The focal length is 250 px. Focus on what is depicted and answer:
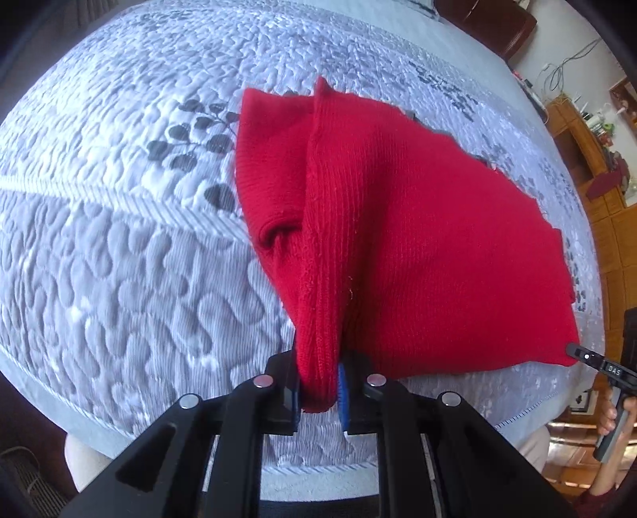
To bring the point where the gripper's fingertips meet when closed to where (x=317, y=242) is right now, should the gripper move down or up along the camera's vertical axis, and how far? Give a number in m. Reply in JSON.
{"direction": "up", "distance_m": 0.048}

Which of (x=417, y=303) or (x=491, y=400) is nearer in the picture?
(x=417, y=303)

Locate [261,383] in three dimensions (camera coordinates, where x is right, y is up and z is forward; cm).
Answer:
(-1.9, -3.8, 7.5)

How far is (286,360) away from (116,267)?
0.122m

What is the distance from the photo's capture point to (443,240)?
144mm

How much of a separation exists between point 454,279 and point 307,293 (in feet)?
0.322

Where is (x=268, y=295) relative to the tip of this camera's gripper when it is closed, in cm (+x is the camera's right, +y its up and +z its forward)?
(-3.0, 2.0, 1.5)

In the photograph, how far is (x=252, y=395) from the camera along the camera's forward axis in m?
0.068

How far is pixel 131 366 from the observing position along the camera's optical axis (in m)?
0.107

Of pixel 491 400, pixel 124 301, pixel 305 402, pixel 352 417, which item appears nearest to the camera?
pixel 352 417

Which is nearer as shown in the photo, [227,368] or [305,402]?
[305,402]

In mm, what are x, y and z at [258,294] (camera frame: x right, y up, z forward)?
(-36, -14, 144)

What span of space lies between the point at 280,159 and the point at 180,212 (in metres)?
0.074

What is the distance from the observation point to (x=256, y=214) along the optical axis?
13.0cm

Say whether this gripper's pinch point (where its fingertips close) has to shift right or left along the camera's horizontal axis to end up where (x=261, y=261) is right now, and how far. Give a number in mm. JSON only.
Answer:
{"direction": "left", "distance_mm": 31}

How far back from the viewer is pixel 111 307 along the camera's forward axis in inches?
4.29

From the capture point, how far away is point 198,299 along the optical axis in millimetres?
130

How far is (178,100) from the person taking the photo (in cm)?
16.0

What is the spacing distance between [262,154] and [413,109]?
0.271 m

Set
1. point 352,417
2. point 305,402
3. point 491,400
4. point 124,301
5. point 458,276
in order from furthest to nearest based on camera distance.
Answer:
point 491,400 > point 458,276 > point 124,301 > point 305,402 > point 352,417

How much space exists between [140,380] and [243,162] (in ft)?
0.496

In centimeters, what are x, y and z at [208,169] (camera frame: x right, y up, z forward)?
(-7.9, 7.3, 15.2)

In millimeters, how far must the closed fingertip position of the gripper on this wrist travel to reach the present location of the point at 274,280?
38

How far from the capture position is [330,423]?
138 mm

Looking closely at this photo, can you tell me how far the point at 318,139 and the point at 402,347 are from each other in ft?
0.472

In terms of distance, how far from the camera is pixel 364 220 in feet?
0.413

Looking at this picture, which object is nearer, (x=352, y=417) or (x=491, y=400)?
(x=352, y=417)
